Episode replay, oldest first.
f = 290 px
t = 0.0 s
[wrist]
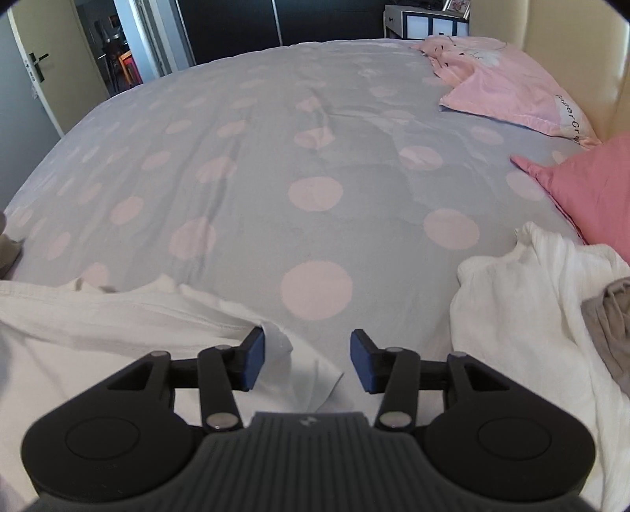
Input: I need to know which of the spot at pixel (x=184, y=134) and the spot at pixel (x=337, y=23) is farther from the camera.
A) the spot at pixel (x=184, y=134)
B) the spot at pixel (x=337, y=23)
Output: B)
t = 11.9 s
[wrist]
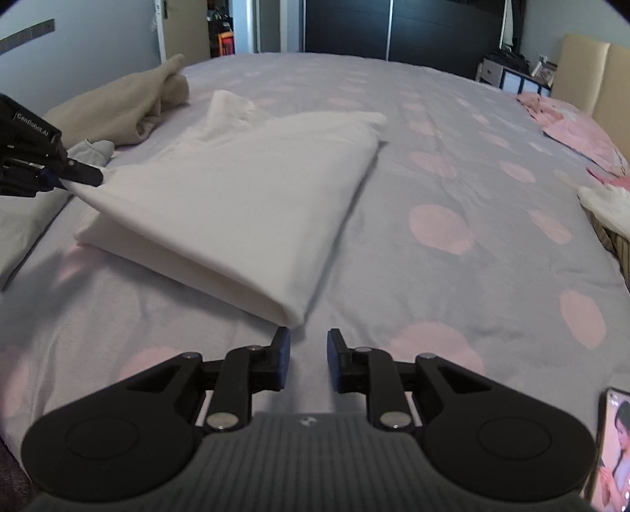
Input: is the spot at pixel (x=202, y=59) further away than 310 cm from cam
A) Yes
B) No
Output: B)
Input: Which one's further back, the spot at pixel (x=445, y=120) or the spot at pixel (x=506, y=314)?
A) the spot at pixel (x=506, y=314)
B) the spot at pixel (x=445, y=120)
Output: B)
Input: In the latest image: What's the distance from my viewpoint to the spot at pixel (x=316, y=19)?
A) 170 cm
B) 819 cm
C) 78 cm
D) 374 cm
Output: A)
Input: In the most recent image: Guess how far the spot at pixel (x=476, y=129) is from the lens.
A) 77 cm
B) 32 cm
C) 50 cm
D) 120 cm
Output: C)
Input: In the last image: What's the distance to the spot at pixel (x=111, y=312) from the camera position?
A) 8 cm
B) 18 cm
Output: B)
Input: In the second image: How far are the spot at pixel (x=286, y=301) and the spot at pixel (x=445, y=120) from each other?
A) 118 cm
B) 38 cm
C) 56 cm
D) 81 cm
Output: C)
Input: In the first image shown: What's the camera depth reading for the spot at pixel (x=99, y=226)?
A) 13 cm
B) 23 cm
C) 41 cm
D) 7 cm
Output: C)
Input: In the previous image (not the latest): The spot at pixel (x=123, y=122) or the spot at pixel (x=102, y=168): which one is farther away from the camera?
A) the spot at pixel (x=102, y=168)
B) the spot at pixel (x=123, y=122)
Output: B)
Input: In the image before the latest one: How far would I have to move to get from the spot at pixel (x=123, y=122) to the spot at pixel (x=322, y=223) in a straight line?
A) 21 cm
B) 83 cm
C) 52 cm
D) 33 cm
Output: B)
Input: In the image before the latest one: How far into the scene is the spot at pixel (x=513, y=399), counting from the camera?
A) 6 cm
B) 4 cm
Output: A)
